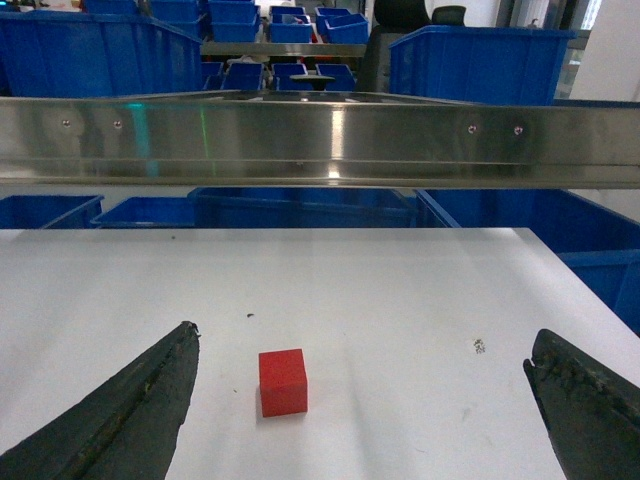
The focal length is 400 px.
i need the depth for the block near (282,380)
In cm, please. Leave out the unit.
29.2
Which of the surface at (109,359) and the surface at (431,463) is the camera farther from?
surface at (109,359)
Which is further off, the surface at (32,22) or the surface at (397,74)?
surface at (397,74)
What depth would a depth sensor at the camera report for the surface at (277,307)? In cm, please. Leave out the unit.
41.6
How far is the surface at (82,426) from me, looking through this camera? In cm, please. Leave out the unit.
6.7
How far from the camera would you say the surface at (368,427) is? In cm, please. Leave out the unit.
29.8
